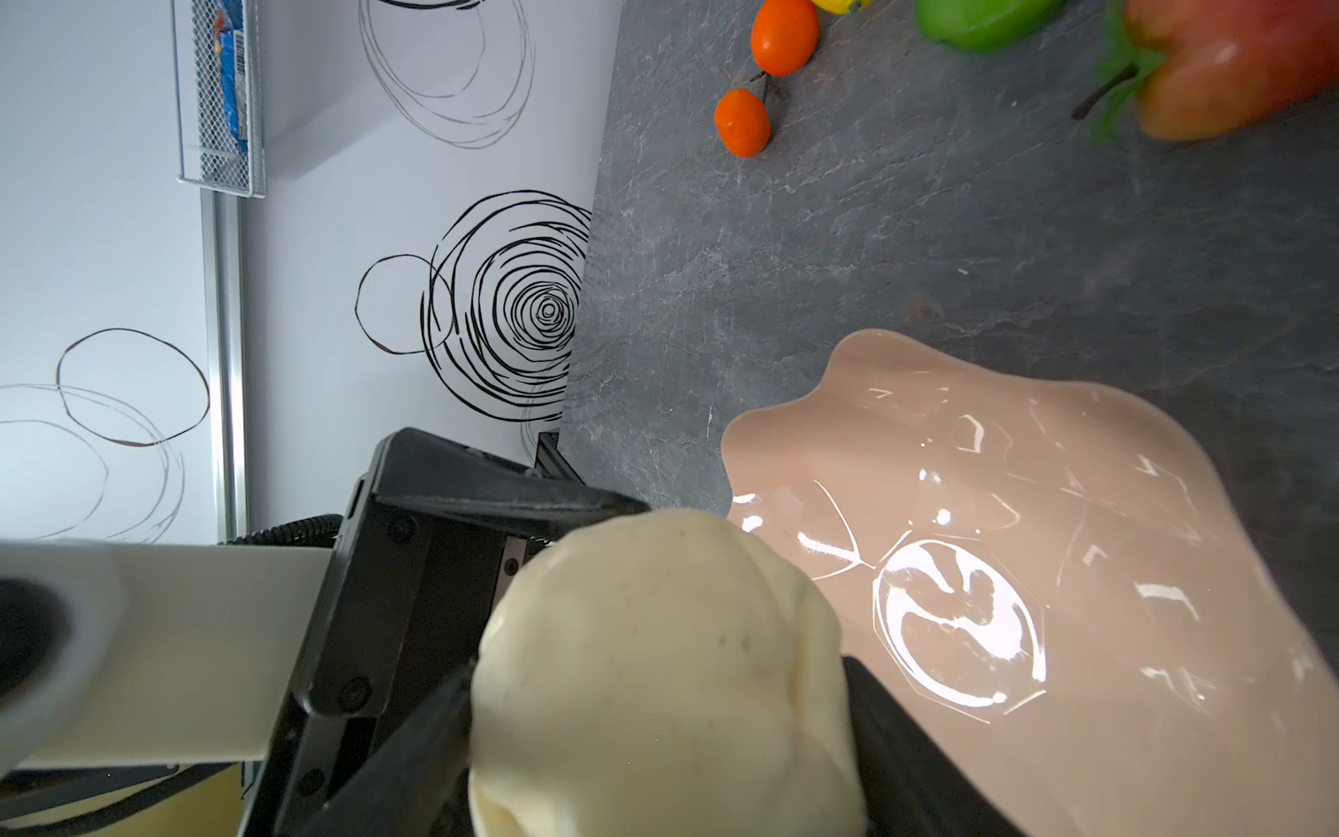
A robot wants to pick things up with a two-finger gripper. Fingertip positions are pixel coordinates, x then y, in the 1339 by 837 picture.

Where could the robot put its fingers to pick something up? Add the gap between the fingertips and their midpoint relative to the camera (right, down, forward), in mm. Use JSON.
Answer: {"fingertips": [[725, 158], [794, 96]], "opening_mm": 71, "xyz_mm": [76, -199, 348]}

